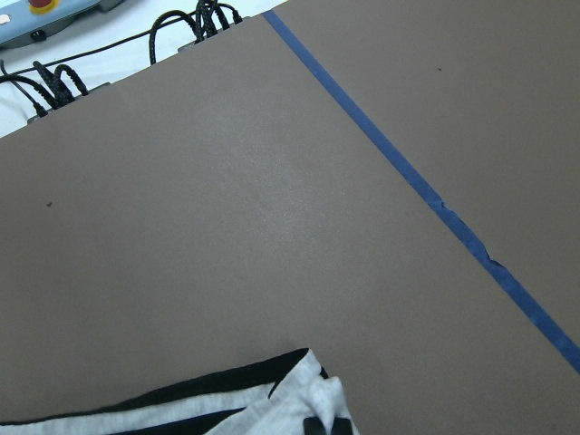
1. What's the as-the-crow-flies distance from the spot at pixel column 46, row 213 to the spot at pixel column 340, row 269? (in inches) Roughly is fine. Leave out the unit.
8
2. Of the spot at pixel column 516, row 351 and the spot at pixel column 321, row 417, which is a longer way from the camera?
spot at pixel column 516, row 351
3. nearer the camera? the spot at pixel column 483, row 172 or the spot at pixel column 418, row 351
spot at pixel column 418, row 351
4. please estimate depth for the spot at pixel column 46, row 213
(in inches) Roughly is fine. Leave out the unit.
11
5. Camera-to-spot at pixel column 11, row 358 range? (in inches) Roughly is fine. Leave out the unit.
9
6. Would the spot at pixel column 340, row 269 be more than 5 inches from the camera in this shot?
yes
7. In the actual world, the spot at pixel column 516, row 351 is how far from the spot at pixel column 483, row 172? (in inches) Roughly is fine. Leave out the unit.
4
